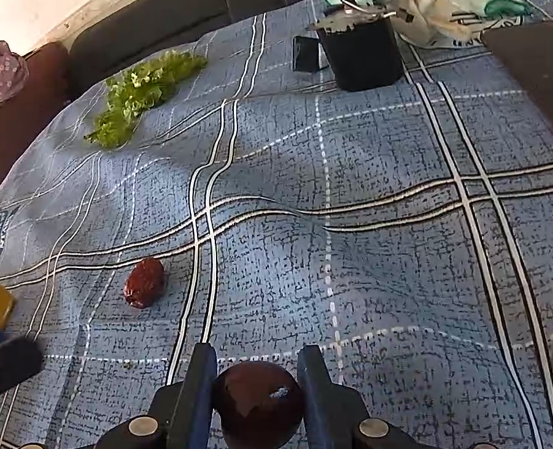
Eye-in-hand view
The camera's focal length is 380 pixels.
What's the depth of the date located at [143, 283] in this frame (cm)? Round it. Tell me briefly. 20 cm or so.
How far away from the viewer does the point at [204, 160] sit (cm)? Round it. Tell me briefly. Estimated at 28 cm.
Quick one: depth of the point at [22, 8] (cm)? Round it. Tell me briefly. Depth: 141 cm.
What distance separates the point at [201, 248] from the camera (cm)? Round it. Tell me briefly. Roughly 21 cm.
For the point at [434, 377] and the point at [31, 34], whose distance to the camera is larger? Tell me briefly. The point at [31, 34], it's more distant.
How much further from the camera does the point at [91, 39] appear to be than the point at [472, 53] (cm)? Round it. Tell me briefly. 114 cm farther.
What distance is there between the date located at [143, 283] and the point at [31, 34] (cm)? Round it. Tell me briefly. Straight line: 211 cm.
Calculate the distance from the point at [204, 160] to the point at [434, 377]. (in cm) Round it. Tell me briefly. Close to 22 cm.
